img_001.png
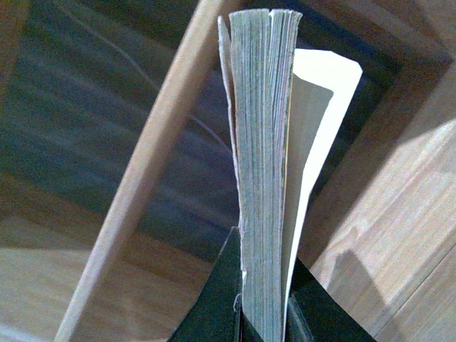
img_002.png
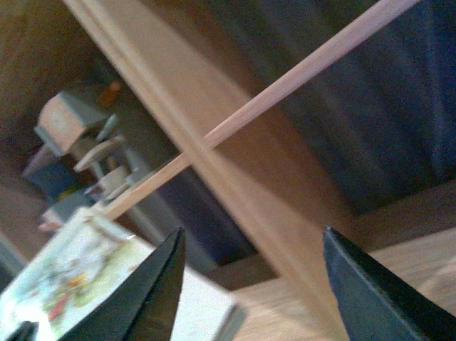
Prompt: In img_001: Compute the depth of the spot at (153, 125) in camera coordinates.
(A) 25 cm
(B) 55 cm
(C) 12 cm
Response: A

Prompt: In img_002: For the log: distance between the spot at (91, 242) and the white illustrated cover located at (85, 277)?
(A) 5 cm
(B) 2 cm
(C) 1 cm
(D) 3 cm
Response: A

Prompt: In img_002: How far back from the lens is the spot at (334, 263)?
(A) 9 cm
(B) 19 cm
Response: A

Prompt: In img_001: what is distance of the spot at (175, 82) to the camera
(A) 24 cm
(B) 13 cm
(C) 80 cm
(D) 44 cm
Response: A

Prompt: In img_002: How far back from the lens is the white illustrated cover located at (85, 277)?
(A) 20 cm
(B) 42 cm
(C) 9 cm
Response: B

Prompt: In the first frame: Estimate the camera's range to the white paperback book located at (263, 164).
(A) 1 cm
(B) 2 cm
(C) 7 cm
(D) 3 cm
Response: C

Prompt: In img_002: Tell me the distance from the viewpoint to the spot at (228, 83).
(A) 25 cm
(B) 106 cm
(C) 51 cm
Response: C

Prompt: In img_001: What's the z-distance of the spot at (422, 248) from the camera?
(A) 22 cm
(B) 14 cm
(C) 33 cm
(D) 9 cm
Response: C

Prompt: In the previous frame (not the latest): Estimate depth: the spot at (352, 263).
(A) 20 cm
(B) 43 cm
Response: B

